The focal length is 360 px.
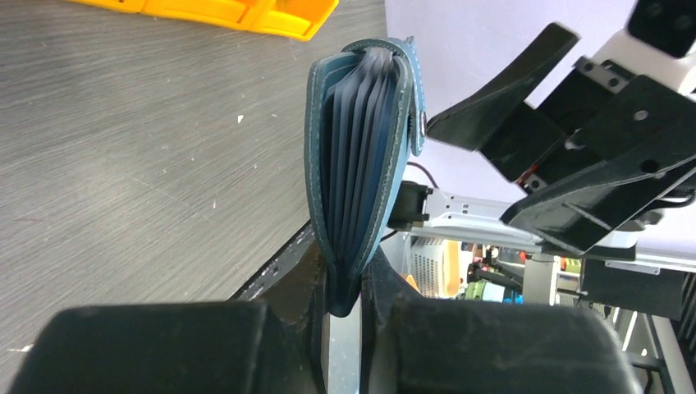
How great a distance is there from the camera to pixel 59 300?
0.266m

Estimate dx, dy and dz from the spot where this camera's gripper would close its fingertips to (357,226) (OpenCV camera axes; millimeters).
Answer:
(5, -10, -43)

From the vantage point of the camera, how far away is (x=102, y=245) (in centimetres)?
29.0

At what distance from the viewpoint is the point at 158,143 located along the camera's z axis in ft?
1.074

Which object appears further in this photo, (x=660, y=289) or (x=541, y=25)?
(x=660, y=289)

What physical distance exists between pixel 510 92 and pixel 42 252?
13.75 inches

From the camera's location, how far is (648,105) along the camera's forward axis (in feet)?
0.676

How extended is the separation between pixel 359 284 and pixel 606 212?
0.184 m

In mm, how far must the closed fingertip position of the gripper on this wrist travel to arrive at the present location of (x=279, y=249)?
373

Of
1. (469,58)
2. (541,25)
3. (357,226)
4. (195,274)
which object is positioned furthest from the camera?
(469,58)

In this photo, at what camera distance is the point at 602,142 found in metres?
0.220

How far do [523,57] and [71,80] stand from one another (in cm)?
32.8

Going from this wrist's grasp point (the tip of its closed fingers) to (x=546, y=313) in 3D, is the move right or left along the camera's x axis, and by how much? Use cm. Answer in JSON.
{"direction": "right", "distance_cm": 2.1}

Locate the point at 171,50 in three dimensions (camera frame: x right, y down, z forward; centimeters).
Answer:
(-16.5, -14.0, 33.1)

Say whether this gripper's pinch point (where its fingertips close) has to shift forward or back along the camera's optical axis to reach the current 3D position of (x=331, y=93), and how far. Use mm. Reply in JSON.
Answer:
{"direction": "back", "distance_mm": 42}

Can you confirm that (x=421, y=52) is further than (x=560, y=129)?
Yes

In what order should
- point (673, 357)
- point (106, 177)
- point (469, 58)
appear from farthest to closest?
point (673, 357) > point (469, 58) > point (106, 177)

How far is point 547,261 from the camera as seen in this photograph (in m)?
1.147

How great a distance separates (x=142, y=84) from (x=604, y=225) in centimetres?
36.8

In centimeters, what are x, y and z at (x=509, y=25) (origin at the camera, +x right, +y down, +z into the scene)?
(32.3, -34.7, 70.3)

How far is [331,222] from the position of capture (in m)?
0.109

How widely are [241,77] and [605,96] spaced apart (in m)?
0.354

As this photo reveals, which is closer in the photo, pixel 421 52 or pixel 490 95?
pixel 490 95

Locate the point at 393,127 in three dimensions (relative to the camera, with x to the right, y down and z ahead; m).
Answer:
(0.013, -0.021, 0.104)

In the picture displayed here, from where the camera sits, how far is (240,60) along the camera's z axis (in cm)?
40.9

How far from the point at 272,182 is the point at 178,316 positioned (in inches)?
17.97

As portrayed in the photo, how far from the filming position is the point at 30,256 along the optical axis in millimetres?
248
